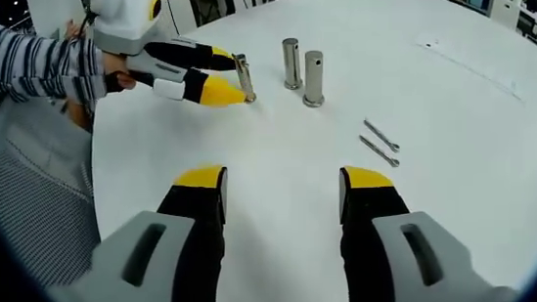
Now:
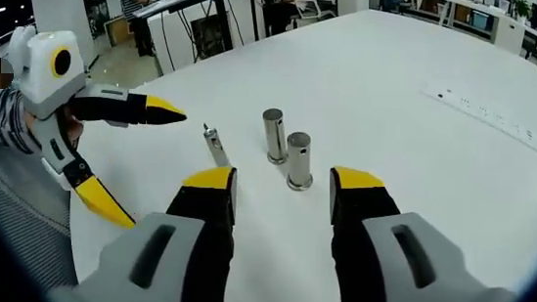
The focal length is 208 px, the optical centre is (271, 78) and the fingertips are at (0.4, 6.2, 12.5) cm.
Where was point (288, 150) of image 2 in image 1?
[303, 72]
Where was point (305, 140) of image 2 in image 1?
[319, 56]
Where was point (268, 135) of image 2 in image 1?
[286, 66]
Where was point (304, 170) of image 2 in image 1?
[318, 87]
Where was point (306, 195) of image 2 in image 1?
[320, 112]
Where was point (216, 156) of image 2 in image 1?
[242, 80]
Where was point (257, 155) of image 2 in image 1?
[275, 85]
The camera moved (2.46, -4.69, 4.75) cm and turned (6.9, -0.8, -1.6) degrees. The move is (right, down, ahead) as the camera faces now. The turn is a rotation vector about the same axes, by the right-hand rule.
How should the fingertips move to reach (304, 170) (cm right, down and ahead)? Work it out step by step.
Match in image 1: (318, 87)
Lens distortion: too large to triangulate
Estimated depth ≈ 17.2 cm
Right of the camera ≈ 3.0 cm
Down from the camera ≈ 8.3 cm
From the fingertips = (right, down, depth) - fingertips = (3.0, 8.3, 17.2) - (0.4, 6.2, 12.5) = (2.6, 2.1, 4.7) cm
Between the fingers? no
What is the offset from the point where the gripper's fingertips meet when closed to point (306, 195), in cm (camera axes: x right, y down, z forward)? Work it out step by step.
Match in image 1: (320, 112)
Lens distortion: too large to triangulate
Estimated depth ≈ 17.6 cm
Right of the camera ≈ 3.4 cm
Down from the camera ≈ 11.4 cm
From the fingertips = (right, down, depth) - fingertips = (3.4, 11.4, 17.6) - (0.4, 6.2, 12.5) = (3.0, 5.2, 5.1) cm
Between the fingers? no
